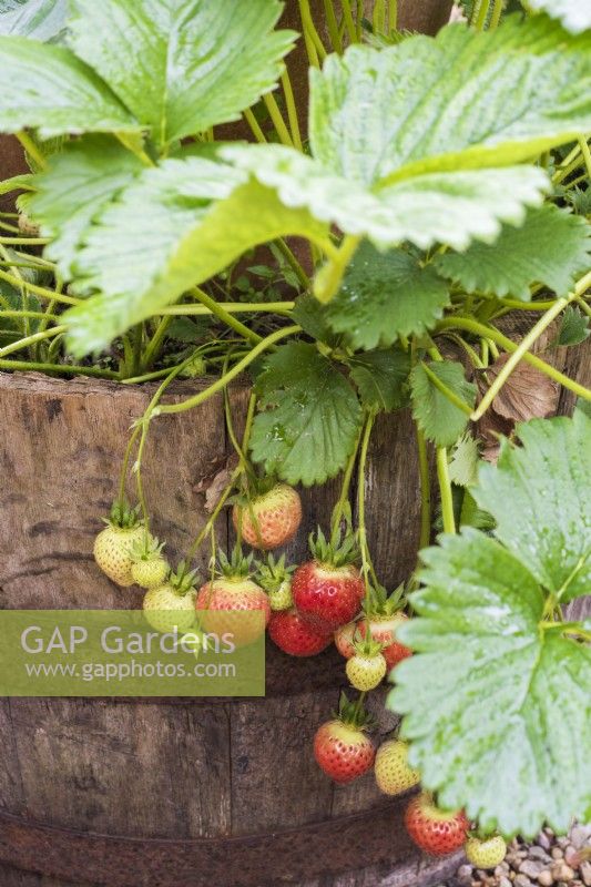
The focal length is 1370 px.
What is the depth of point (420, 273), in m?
0.589
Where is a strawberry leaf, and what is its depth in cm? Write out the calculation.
Position in the image: (171, 242)
Endpoints: (64, 315), (257, 184)
Apparent span = √((257 − 64)² + (315 − 184)²) = 233 px
Physical span ≈ 7.8 cm
Distance = focal length × physical span ÷ apparent span = 1370 × 7.8 ÷ 233 = 45.9 cm
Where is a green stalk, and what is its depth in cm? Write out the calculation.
Position in the image: (230, 373)
Endpoints: (154, 415), (298, 326)
Apparent span = √((298 − 154)² + (415 − 326)²) = 169 px
Physical span ≈ 7.9 cm
Distance = focal length × physical span ÷ apparent span = 1370 × 7.9 ÷ 169 = 64.0 cm
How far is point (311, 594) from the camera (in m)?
0.648
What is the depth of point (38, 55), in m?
0.538
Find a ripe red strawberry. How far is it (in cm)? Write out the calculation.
Position in the image: (328, 583)
Endpoints: (325, 628), (336, 540)
Apparent span = √((336 − 325)² + (628 − 540)²) = 89 px
Physical span ≈ 4.2 cm
Distance = focal length × physical span ÷ apparent span = 1370 × 4.2 ÷ 89 = 64.7 cm
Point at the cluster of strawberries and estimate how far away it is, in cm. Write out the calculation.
Position in the image: (301, 633)
Endpoints: (118, 503), (503, 856)
Apparent span = √((503 − 118)² + (856 − 503)²) = 522 px
Physical span ≈ 25.4 cm
Distance = focal length × physical span ÷ apparent span = 1370 × 25.4 ÷ 522 = 66.7 cm
